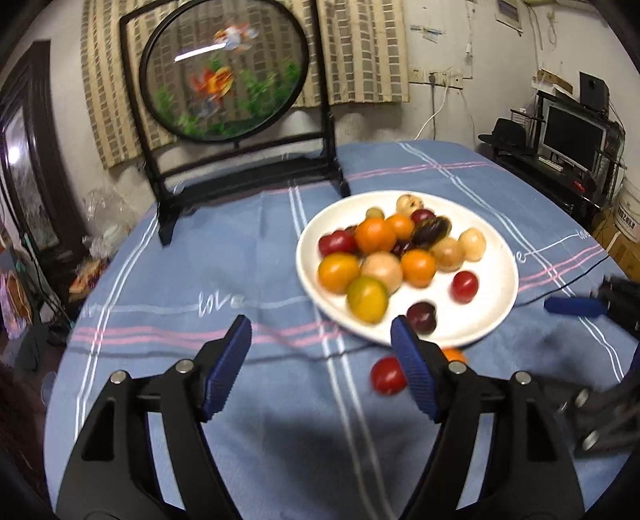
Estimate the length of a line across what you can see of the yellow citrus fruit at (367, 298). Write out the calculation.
Real span ≈ 3.8 cm
Edges: (347, 289), (386, 308)
Span in the image = sqrt((386 - 347)^2 + (308 - 289)^2) = 43 px
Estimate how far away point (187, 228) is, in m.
0.399
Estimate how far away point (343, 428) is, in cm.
15.0
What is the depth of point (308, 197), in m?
0.439
